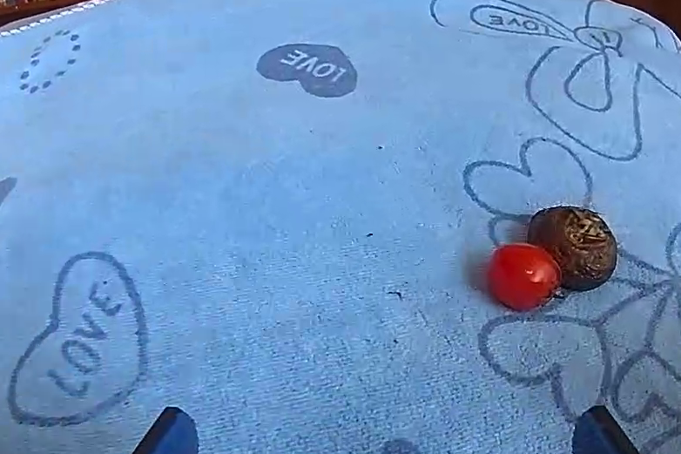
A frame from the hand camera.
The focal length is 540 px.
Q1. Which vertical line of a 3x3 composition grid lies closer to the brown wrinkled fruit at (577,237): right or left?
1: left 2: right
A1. 2

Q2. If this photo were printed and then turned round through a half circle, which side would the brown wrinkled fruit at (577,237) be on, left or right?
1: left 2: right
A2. 1

